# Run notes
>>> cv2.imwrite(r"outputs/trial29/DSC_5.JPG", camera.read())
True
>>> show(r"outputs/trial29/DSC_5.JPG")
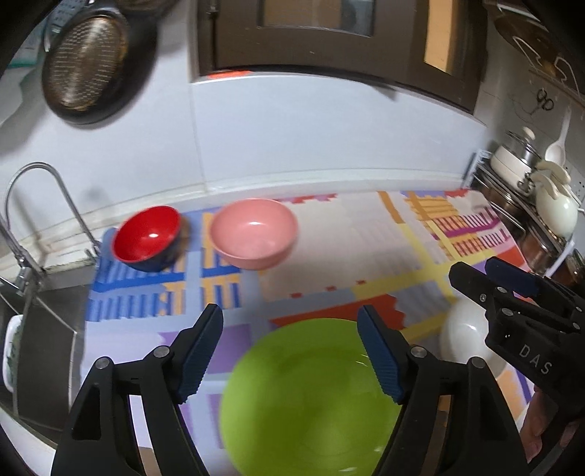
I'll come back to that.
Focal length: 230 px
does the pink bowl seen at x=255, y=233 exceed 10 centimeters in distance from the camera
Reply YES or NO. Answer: YES.
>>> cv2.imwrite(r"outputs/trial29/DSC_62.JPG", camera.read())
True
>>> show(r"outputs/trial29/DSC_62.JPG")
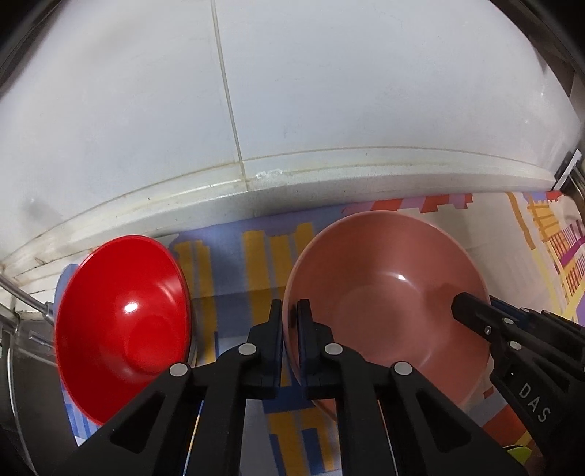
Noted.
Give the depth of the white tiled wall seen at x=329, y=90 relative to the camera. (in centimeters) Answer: The white tiled wall seen at x=329, y=90 sits about 11.9 centimeters away.
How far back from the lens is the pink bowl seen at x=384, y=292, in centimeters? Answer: Around 14.2 centimeters.
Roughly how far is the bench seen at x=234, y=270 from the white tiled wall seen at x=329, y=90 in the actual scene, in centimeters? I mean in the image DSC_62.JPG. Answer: 14.5 centimeters or so.
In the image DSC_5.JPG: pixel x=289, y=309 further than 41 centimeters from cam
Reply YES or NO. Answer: NO.
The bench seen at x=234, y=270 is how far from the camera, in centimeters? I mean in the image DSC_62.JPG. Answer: 16.5 centimeters.
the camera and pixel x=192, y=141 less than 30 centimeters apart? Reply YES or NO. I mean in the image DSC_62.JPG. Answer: YES.
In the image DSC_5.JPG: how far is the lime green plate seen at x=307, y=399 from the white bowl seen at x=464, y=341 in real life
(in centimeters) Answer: 24.5 centimeters
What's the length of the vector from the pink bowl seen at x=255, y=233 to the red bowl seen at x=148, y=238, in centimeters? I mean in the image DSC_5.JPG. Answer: Straight line: 18.2 centimeters.
